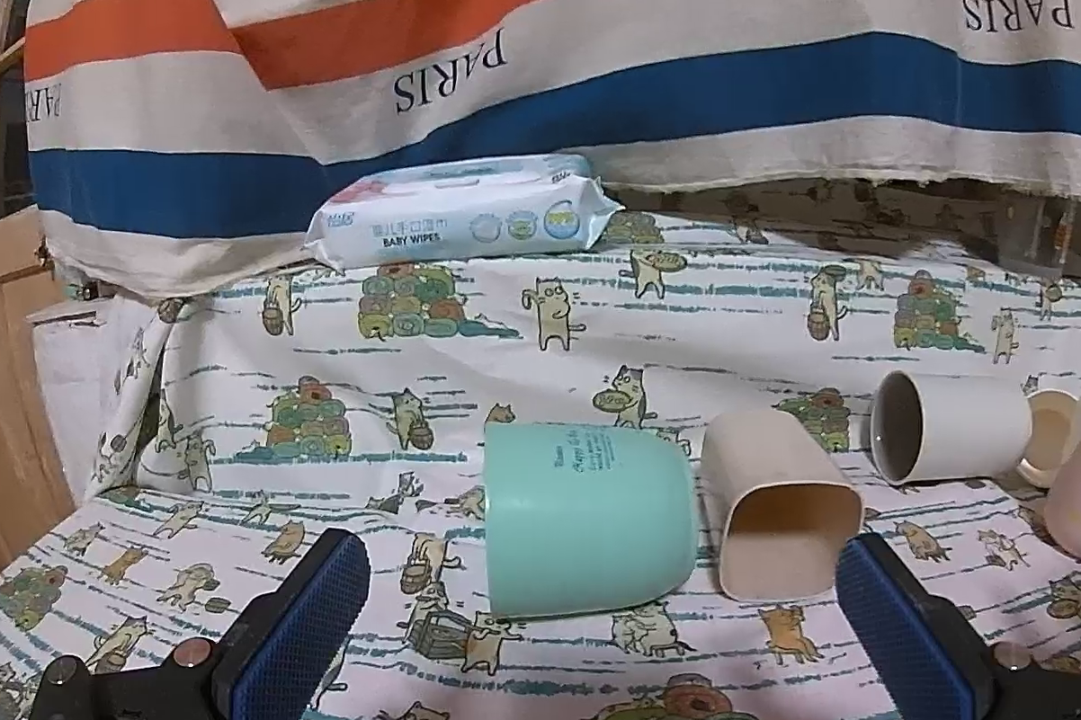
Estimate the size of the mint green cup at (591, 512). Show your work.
Physical size ≈ 8.3 cm
Opposite edges: (589, 425), (594, 611)
Size in pixels = √((594 - 589)² + (611 - 425)²) = 186 px
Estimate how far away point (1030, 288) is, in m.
0.390
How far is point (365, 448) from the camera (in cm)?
38.7
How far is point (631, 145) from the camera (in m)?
0.412
